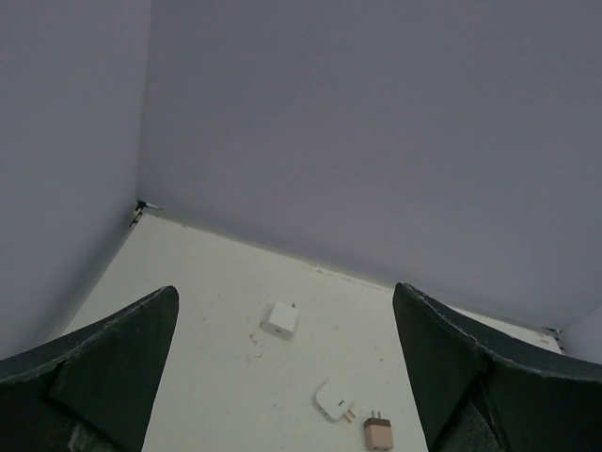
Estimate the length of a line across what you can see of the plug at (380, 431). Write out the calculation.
True span ≈ 4.6 cm
Opposite edges: (364, 431), (391, 431)
Span in pixels = 391 - 364 = 27 px
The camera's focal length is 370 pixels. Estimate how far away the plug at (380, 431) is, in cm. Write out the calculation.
Depth = focal length × true span / span in pixels = 370 × 4.6 / 27 = 63.0 cm
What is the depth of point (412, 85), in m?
0.628
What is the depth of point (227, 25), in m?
0.593
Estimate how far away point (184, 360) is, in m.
0.610
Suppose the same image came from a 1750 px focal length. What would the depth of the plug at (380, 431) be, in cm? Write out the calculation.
Depth = focal length × true span / span in pixels = 1750 × 4.6 / 27 = 298.1 cm
